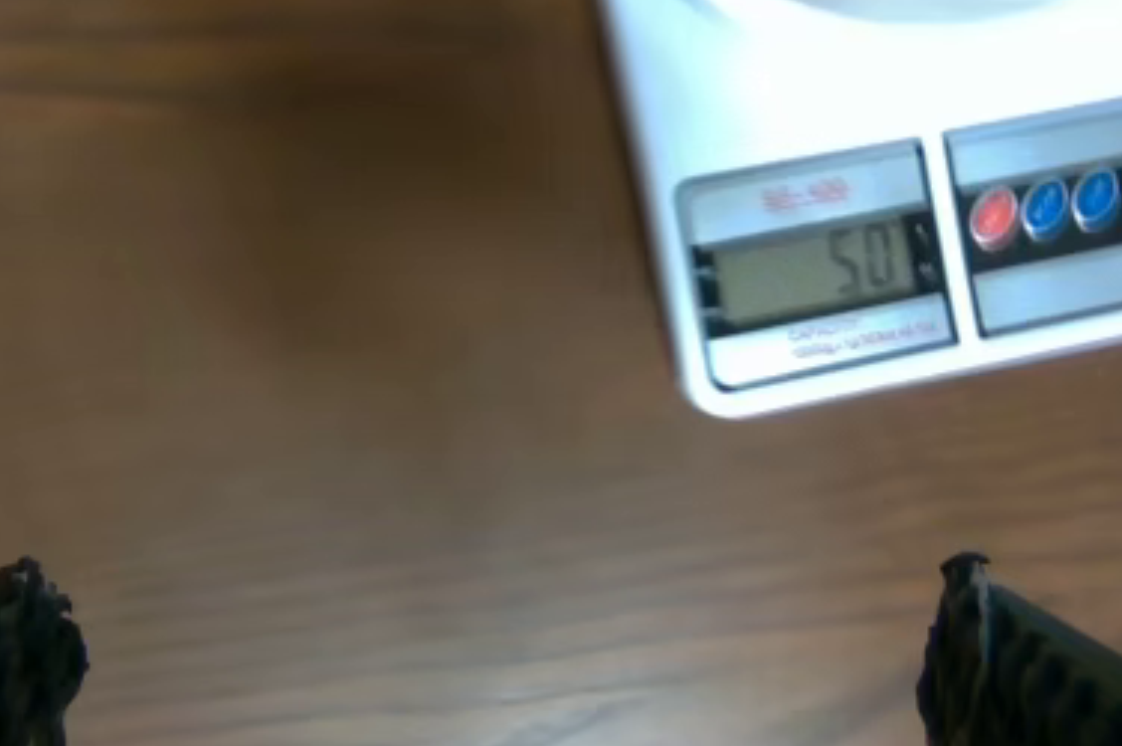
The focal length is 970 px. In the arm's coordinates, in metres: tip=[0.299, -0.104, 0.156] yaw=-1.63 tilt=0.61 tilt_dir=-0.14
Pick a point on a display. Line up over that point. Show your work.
Display: pixel (831, 273)
Spot straight below the gripper: (468, 515)
Error right in the picture ≈ 0.092 m
Error up in the picture ≈ 0.063 m
Picture right, in the arm's axes = (cos(yaw), sin(yaw)) = (cos(-1.63), sin(-1.63)) = (-0.059, -0.998)
Picture up, in the arm's axes = (-sin(yaw), cos(yaw)) = (0.998, -0.059)
Move = error right * picture right + error up * picture up = 0.092 * (-0.059, -0.998) + 0.063 * (0.998, -0.059) = (0.057, -0.096) m
Goal = tip + move = (0.299, -0.104) + (0.057, -0.096) = (0.356, -0.200) m
Distance to move = sqrt(0.057^2 + (-0.096)^2) = 0.112 m
Lined up before the move (within 0.02 m)? 0.112 >= 0.02, so no
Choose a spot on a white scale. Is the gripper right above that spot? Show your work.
White scale: pixel (929, 201)
Spot straight below the gripper: (468, 515)
Error right in the picture ≈ 0.118 m
Error up in the picture ≈ 0.081 m
Picture right, in the arm's axes = (cos(yaw), sin(yaw)) = (cos(-1.63), sin(-1.63)) = (-0.059, -0.998)
Picture up, in the arm's axes = (-sin(yaw), cos(yaw)) = (0.998, -0.059)
Move = error right * picture right + error up * picture up = 0.118 * (-0.059, -0.998) + 0.081 * (0.998, -0.059) = (0.074, -0.123) m
Goal = tip + move = (0.299, -0.104) + (0.074, -0.123) = (0.373, -0.227) m
Distance to move = sqrt(0.074^2 + (-0.123)^2) = 0.144 m
Lined up (within 0.02 m)? 0.144 >= 0.02, so no
